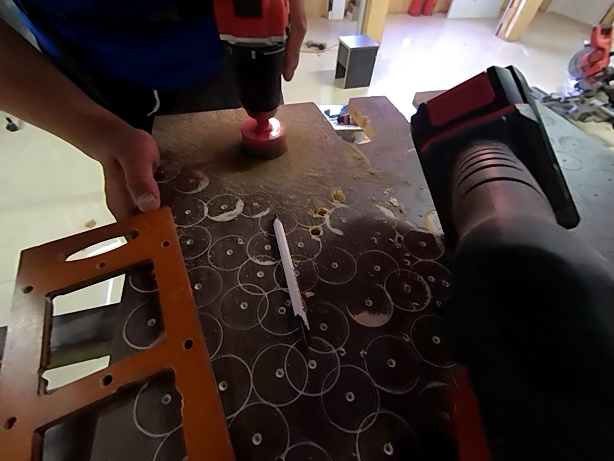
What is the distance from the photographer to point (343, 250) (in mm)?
234

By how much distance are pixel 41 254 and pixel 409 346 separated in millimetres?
277

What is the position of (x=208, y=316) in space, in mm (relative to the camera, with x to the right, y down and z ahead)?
(-69, 60, 195)

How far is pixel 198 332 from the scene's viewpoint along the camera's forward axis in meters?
0.18

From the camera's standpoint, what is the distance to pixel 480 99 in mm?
178

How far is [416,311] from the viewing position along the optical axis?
20.2 cm

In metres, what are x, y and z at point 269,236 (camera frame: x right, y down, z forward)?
(-0.032, 0.005, 0.241)

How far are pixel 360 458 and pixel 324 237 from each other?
149mm

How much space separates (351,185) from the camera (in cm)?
28.7

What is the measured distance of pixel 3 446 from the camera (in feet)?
0.46

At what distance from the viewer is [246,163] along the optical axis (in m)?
0.30

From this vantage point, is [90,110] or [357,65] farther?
[357,65]

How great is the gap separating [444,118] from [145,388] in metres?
0.26

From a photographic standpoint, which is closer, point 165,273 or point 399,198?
point 165,273

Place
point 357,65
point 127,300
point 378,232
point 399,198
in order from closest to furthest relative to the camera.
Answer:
point 127,300 < point 378,232 < point 399,198 < point 357,65

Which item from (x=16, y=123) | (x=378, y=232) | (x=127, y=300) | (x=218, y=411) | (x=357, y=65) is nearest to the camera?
(x=218, y=411)

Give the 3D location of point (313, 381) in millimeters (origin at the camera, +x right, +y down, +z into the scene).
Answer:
(4, 93, 172)

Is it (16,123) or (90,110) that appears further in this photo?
(16,123)

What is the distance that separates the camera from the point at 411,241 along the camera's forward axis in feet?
0.80

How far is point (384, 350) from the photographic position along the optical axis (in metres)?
0.18

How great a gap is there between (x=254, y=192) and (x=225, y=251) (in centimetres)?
7.2

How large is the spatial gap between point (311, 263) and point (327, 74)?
2618 mm

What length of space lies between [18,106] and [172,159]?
0.478 ft
